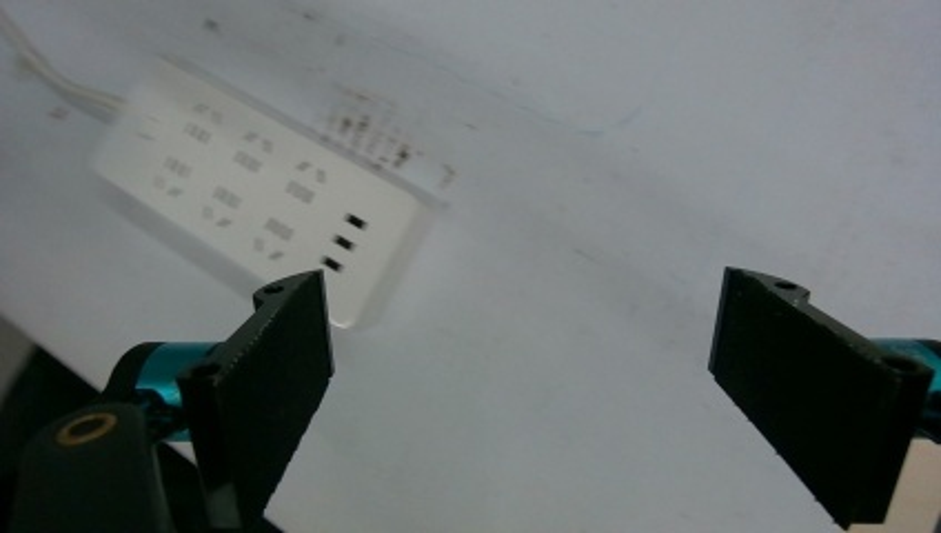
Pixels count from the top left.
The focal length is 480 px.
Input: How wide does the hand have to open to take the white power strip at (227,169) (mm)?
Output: 86
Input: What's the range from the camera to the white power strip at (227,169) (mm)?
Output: 288
